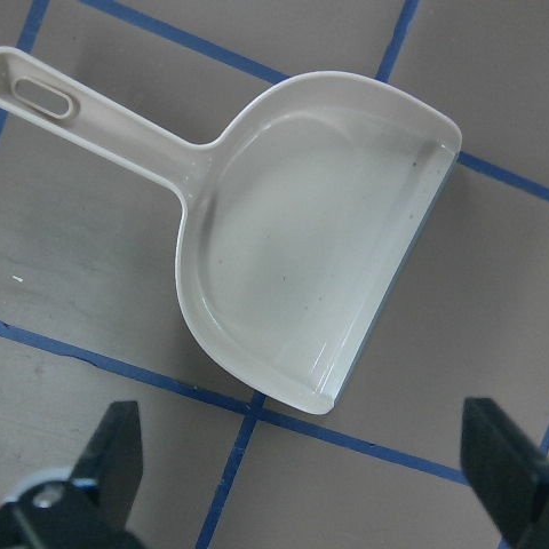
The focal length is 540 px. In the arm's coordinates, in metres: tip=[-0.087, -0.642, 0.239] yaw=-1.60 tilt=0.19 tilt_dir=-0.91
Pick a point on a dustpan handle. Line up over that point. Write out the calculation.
Dustpan handle: at (15, 80)
Going straight down, the gripper lands at: (237, 299)
Offset right in the picture: about -0.126 m
Offset up in the picture: about 0.134 m
Picture right, in the arm's axes = (cos(yaw), sin(yaw)) = (cos(-1.60), sin(-1.60)) = (-0.029, -1.000)
Picture up, in the arm's axes = (-sin(yaw), cos(yaw)) = (1.000, -0.029)
Move = offset right * picture right + offset up * picture up = -0.126 * (-0.029, -1.000) + 0.134 * (1.000, -0.029) = (0.138, 0.122) m
Target = tip + move = (-0.087, -0.642) + (0.138, 0.122) = (0.051, -0.520) m
Length of the move = sqrt(0.138^2 + 0.122^2) = 0.184 m
Lined up before the move (within 0.02 m)? 0.184 >= 0.02, so no
